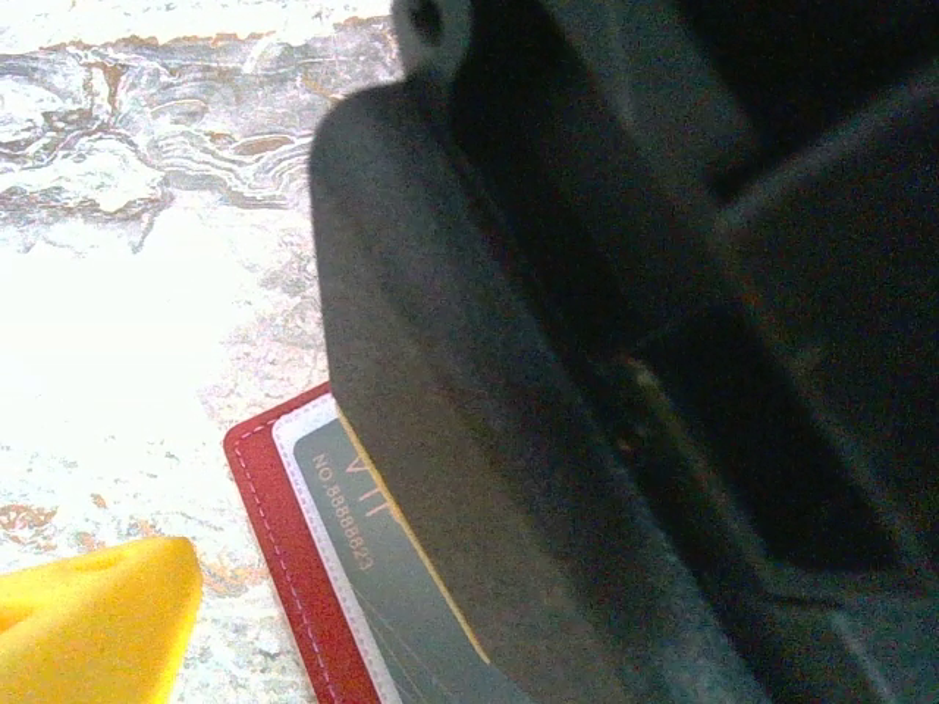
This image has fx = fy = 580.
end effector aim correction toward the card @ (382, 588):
Left by 0.8 inches; down by 0.7 inches
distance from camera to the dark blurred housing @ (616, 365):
1.4 inches
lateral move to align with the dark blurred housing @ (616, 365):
Right by 0.3 inches
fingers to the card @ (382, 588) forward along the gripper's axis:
0.5 inches
